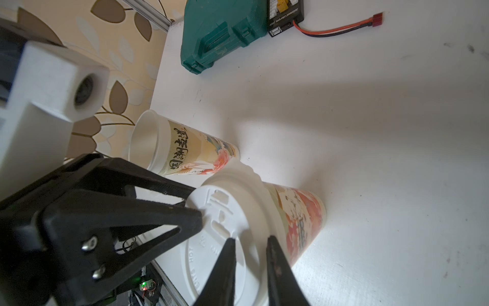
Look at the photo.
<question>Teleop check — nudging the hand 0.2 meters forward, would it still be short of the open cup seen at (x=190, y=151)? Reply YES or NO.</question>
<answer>NO</answer>
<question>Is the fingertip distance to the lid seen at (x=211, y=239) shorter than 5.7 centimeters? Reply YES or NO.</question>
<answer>YES</answer>
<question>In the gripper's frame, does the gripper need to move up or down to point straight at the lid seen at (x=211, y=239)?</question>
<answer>down</answer>
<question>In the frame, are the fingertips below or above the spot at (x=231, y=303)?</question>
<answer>above</answer>
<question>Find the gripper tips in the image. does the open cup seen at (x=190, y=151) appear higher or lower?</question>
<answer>higher</answer>
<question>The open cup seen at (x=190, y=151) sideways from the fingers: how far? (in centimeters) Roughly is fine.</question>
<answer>left 9 centimeters</answer>
